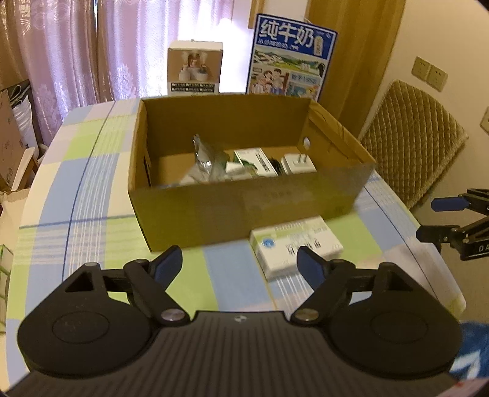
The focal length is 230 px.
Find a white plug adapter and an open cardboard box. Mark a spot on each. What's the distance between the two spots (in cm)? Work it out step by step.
White plug adapter: pixel (298, 163), depth: about 42.3 cm
Open cardboard box: pixel (244, 210), depth: about 27.5 cm
Difference across the image: about 13.1 cm
Depth difference = 42.3 - 27.5 = 14.8 cm
Distance = sqrt(difference across the image^2 + depth difference^2) = sqrt(13.1^2 + 14.8^2) = 19.8 cm
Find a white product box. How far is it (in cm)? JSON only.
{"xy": [193, 69], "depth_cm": 46.9}
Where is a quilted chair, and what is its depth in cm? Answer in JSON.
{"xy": [409, 143], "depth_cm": 71.4}
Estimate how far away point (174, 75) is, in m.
0.474
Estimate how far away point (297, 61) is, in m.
0.546
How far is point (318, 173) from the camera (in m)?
0.265
